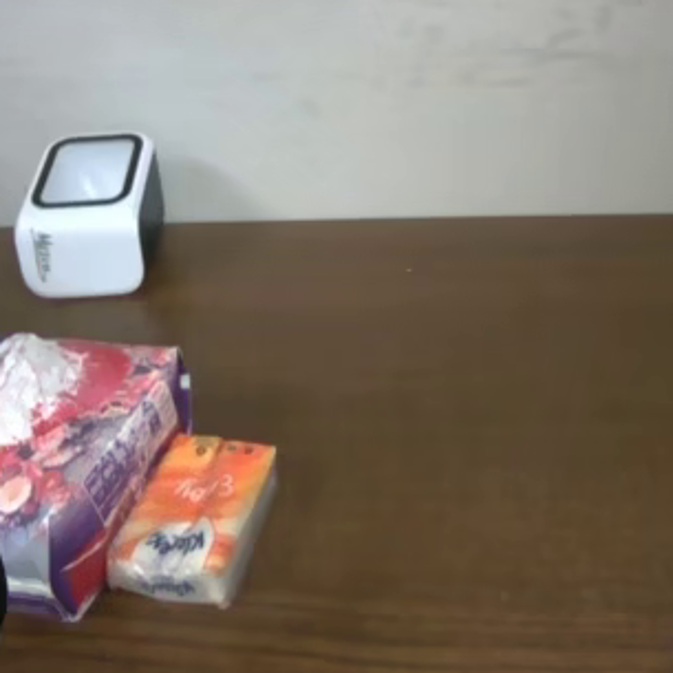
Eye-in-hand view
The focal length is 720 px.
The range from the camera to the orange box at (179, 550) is 29 cm.
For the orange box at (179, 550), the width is 5 cm.
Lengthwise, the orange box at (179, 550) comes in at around 7 cm.
